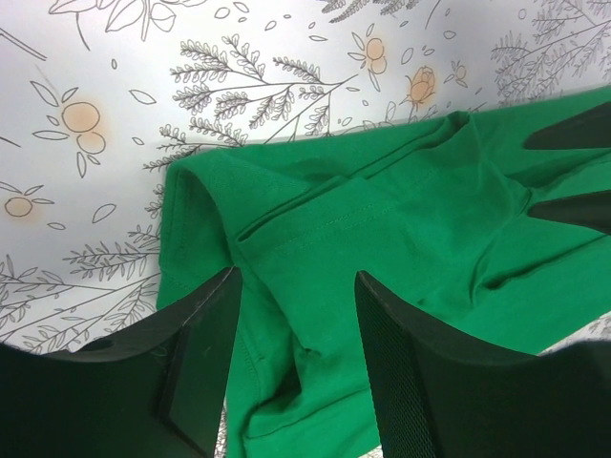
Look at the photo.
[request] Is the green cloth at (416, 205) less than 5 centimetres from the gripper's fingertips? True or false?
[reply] false
